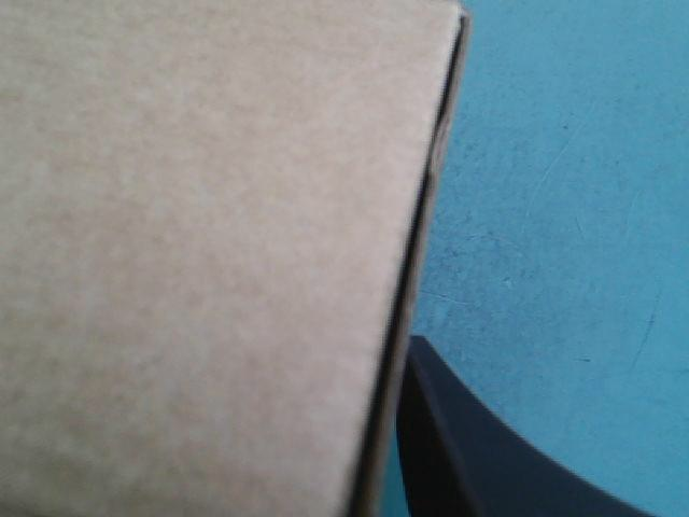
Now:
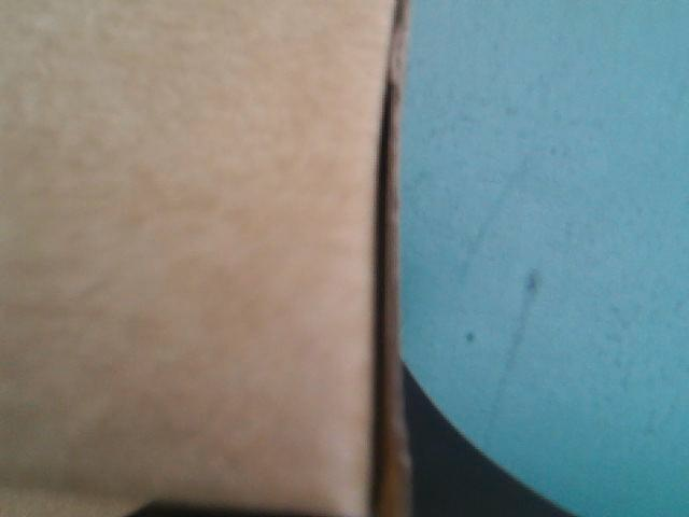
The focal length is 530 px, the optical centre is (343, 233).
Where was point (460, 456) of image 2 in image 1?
on the gripper
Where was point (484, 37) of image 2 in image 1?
out of view
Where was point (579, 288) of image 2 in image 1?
out of view
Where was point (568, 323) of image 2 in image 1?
out of view
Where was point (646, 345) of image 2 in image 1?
out of view
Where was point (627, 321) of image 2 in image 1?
out of view
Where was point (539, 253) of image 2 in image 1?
out of view
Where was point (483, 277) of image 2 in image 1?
out of view
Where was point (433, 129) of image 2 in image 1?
[666, 132]
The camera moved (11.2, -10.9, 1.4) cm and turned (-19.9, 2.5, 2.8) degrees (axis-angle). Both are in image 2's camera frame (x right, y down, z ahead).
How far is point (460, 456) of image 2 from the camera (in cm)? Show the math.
In image 1: it moves with the camera, so can't triangulate
Estimated depth ≈ 7.3 cm
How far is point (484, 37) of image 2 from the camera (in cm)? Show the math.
In image 1: out of view, so can't triangulate
Estimated depth ≈ 23.7 cm
